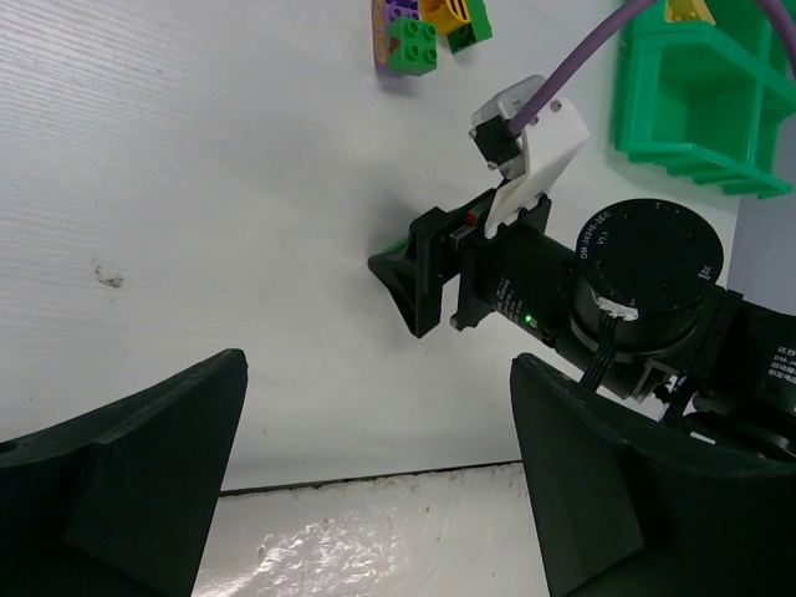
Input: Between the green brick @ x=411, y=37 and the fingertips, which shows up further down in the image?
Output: the fingertips
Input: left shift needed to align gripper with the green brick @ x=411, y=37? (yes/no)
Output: no
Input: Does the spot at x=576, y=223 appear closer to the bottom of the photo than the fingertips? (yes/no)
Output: no
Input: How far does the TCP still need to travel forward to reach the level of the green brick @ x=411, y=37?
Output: 0.280 m
